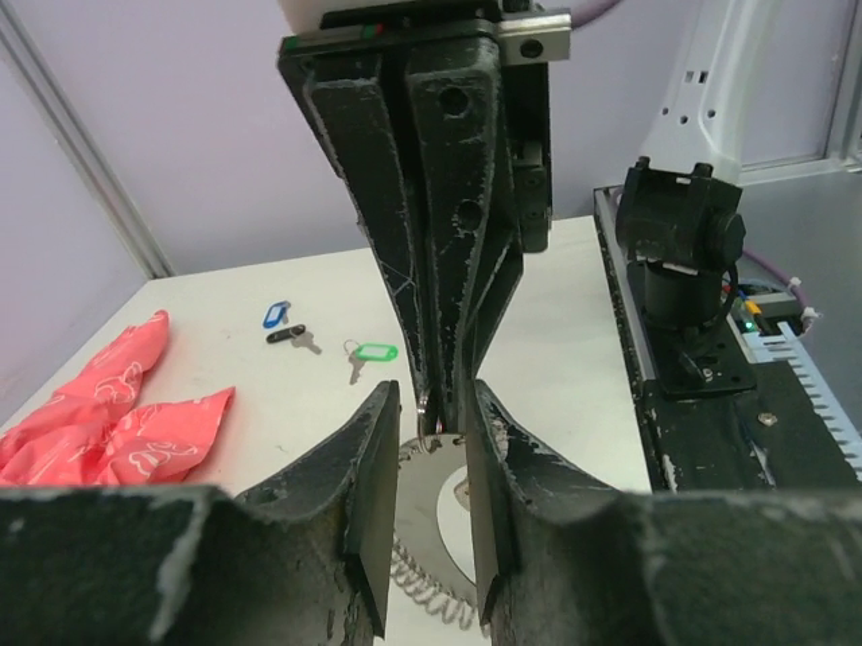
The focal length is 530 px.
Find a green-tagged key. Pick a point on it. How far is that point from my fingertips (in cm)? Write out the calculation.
Where the fingertips would meet: at (430, 390), depth ≈ 14.9 cm
Green-tagged key: at (369, 350), depth ≈ 56.2 cm
Forward = object depth - fingertip depth = 56.2 - 14.9 = 41.3 cm
Right of the fingertips ≈ -7.2 cm
Down from the fingertips ≈ 1.1 cm
Straight-line distance = sqrt(forward^2 + right^2 + down^2) = sqrt(41.3^2 + (-7.2)^2 + 1.1^2) = 41.9 cm
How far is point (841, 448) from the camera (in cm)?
35.0
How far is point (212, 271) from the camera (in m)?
0.90
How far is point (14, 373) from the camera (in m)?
0.66
